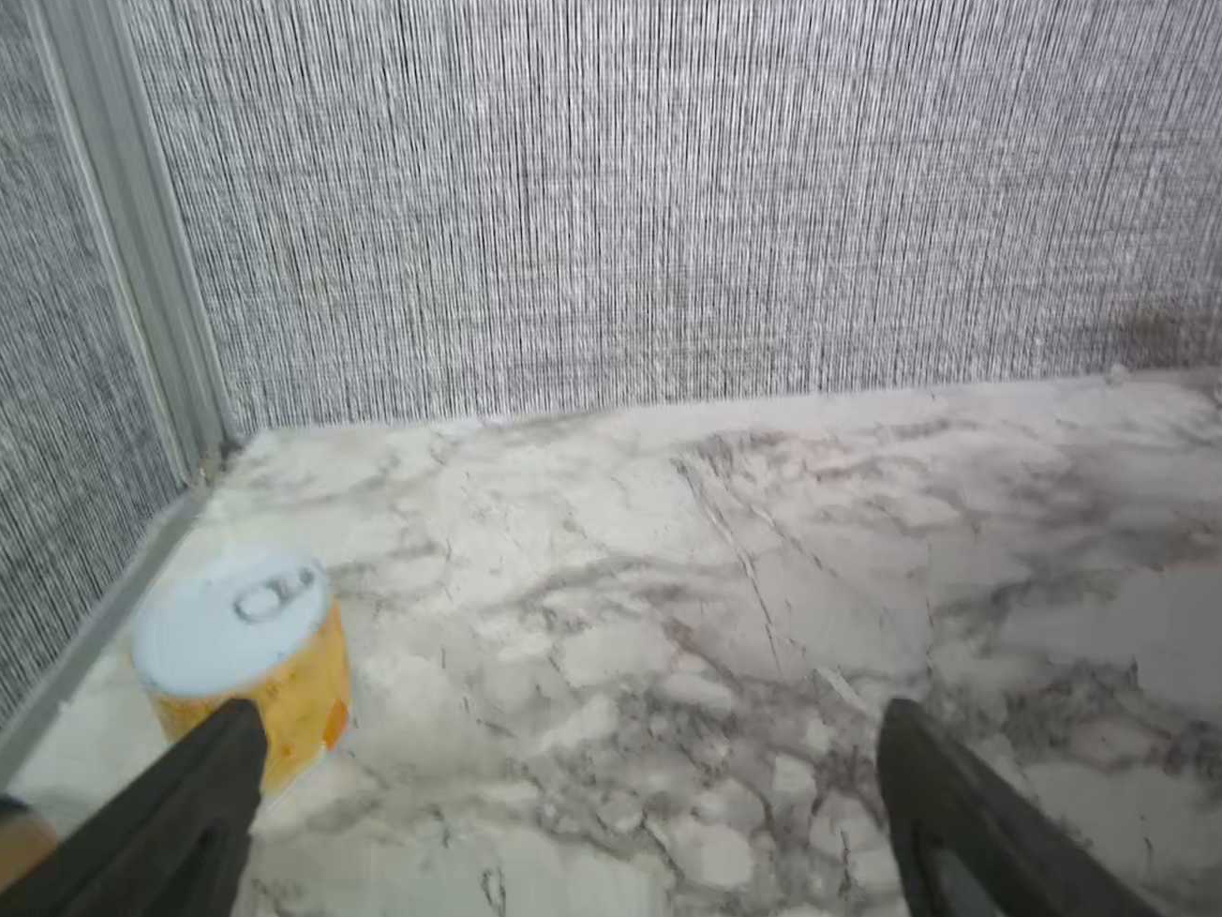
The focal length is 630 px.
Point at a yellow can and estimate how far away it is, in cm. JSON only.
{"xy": [245, 656], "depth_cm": 23.6}
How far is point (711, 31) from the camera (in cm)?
46.5
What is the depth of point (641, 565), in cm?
35.9
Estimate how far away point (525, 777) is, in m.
0.257
